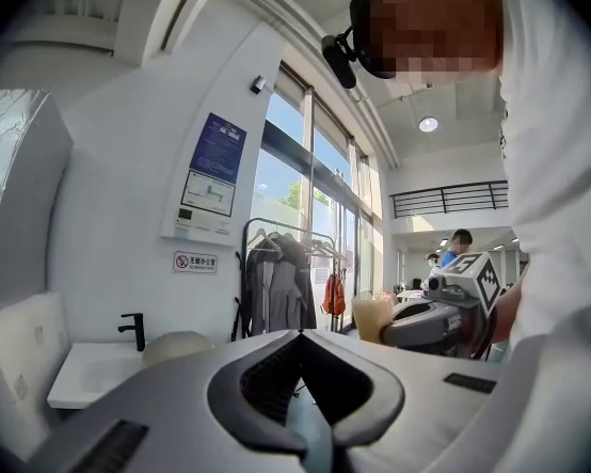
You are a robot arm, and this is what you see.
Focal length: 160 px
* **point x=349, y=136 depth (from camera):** 3567 mm
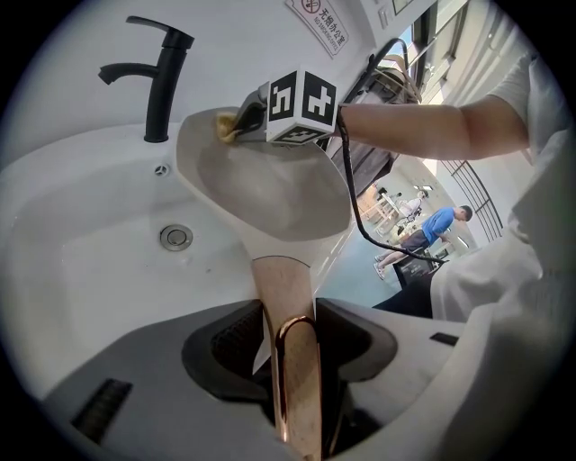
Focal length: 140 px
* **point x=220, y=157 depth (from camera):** 228 mm
